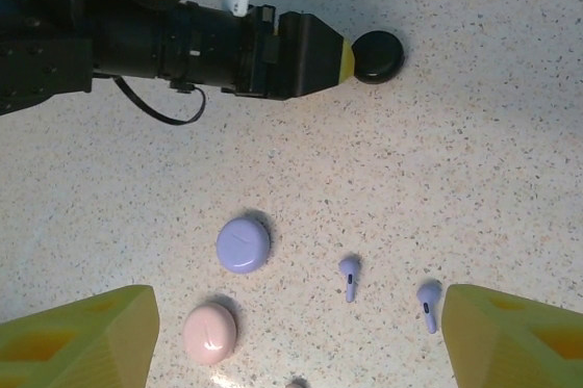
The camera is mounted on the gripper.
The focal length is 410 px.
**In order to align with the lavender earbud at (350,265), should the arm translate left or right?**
That's right.

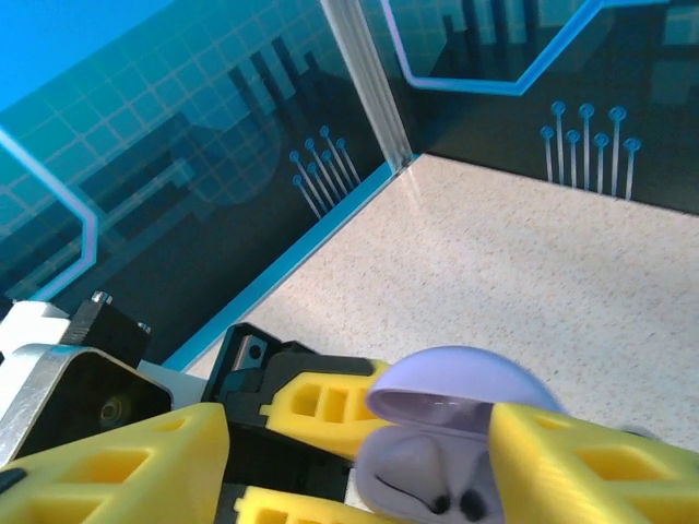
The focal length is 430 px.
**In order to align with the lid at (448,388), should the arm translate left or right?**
That's right.

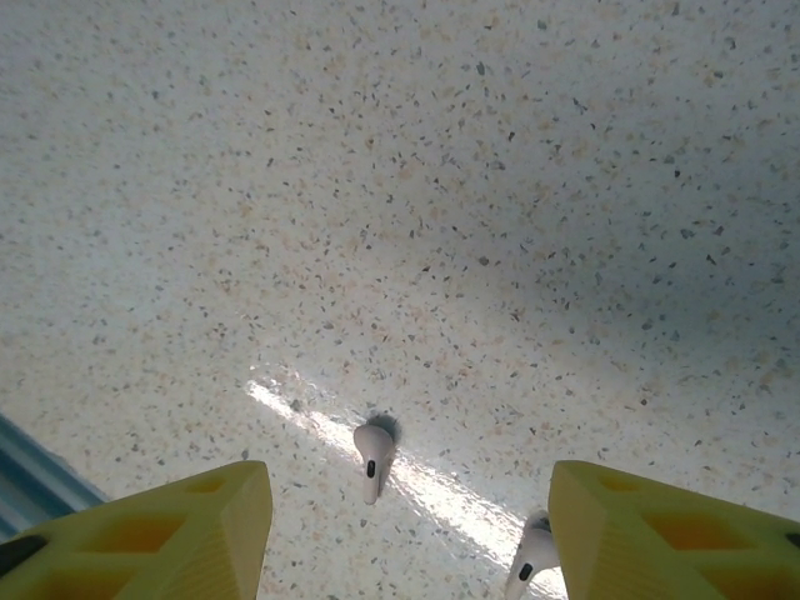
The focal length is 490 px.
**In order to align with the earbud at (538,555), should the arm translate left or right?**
That's right.

